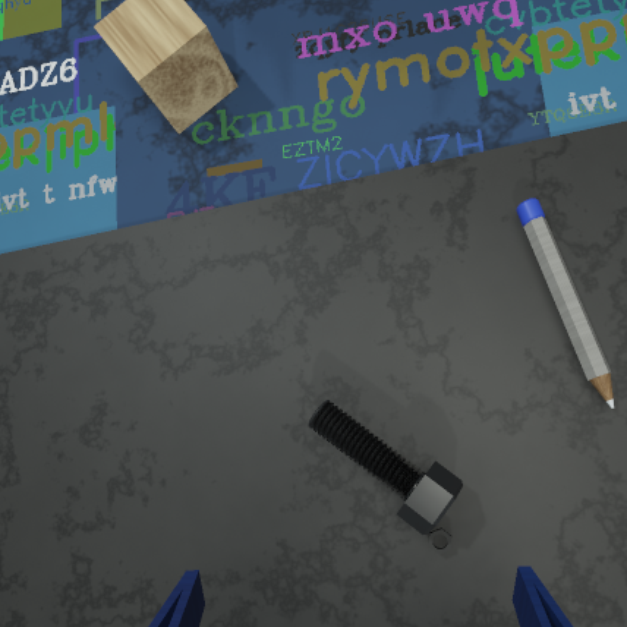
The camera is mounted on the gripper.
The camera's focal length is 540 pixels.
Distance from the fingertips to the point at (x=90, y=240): 257 mm.
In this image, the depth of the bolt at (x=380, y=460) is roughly 232 mm.
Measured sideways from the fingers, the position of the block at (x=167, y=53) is 89 mm left.
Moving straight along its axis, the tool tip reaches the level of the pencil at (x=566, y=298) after 146 mm.
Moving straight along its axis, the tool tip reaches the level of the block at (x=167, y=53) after 214 mm.
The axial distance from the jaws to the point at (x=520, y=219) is 175 mm.
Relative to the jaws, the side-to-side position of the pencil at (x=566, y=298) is 94 mm right.
